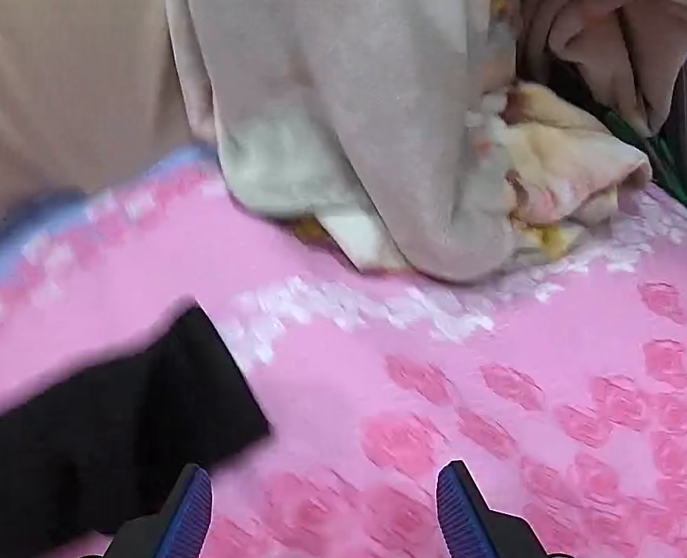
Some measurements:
How far off is the pants at (23,470) from whoever took this picture? I'd estimate 0.220 m.
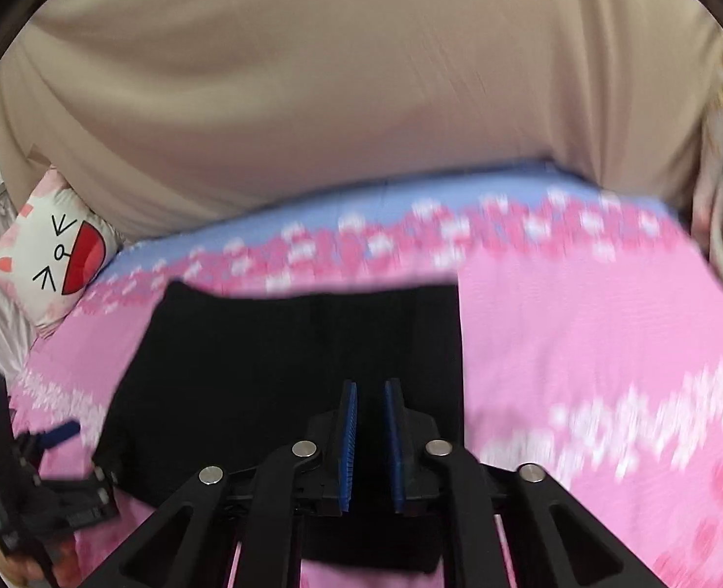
How far off is the surface at (444,478) from whoever took this picture? I'd estimate 0.064 m.
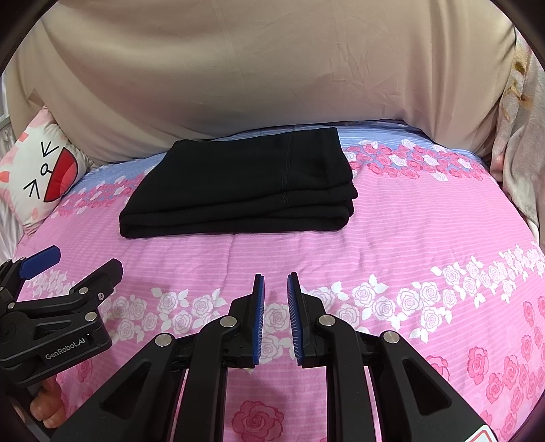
How far off is the surface at (229,117) from whoever took this picture? I'd estimate 0.378 m.
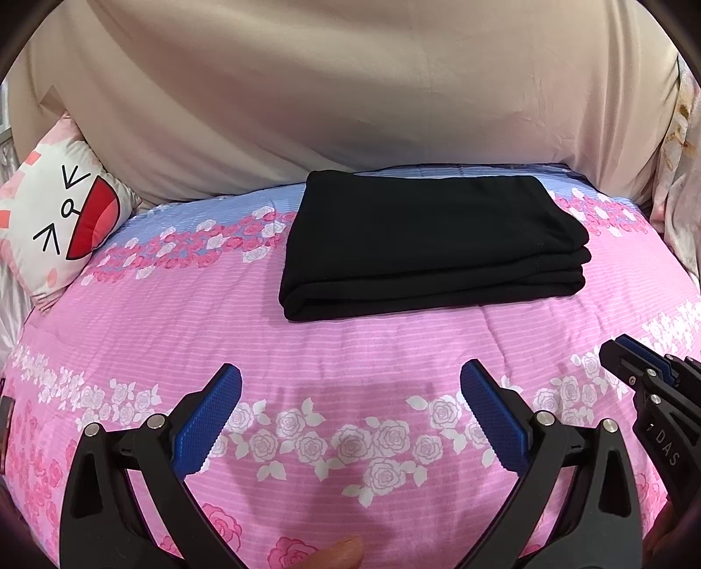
How far off is the pink floral quilt at (350,350) from whoever took this picture? I'd estimate 0.206 m.
